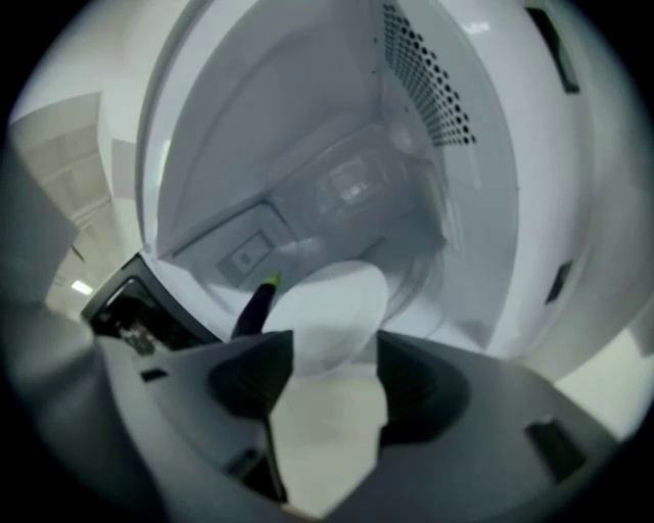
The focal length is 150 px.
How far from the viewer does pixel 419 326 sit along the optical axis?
102 millimetres

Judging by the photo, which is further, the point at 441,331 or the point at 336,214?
the point at 336,214

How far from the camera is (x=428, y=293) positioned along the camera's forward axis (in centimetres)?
11.8

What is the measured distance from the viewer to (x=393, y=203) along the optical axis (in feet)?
0.91

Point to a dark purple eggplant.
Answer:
(252, 305)

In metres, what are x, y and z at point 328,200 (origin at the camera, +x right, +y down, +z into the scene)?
(-0.002, -0.119, 0.306)

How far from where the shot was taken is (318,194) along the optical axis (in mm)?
302

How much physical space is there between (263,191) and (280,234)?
3.98 inches

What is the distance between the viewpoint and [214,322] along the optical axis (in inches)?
6.93

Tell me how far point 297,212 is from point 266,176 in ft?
0.36

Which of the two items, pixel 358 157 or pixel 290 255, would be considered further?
pixel 290 255

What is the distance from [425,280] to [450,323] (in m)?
0.05

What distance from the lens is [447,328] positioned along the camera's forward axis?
3.37 inches

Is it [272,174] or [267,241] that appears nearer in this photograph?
[272,174]

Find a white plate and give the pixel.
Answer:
(337, 301)

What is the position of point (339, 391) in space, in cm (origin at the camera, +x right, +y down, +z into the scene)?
(1.0, 13.1, 12.4)

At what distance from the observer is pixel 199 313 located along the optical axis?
16.6 centimetres

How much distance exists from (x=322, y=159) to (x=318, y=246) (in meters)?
0.18

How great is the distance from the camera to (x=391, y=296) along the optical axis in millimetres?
140
